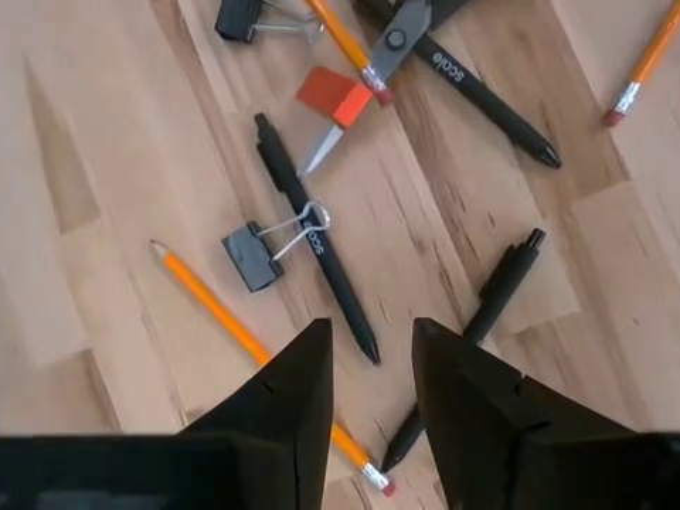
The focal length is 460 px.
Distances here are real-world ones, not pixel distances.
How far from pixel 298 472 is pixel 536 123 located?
0.210m

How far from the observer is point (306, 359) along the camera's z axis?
8.2 centimetres

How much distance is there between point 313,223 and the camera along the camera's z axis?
0.237 meters

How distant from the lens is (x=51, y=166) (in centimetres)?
27.3

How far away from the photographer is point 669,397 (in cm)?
21.3

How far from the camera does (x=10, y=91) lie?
0.909 feet

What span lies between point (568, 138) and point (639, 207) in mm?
45

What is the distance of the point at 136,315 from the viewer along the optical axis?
0.868 feet

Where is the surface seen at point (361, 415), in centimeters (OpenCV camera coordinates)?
(1.1, 8.4, 24.1)

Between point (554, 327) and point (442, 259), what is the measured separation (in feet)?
0.204

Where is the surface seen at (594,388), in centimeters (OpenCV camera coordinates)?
(12.1, 6.4, 21.9)

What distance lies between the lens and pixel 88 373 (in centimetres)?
27.2

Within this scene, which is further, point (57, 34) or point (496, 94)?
point (57, 34)

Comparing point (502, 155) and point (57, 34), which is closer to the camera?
point (502, 155)

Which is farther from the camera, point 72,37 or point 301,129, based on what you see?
point 72,37

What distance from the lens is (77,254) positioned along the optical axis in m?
0.271

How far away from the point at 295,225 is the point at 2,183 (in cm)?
19.1
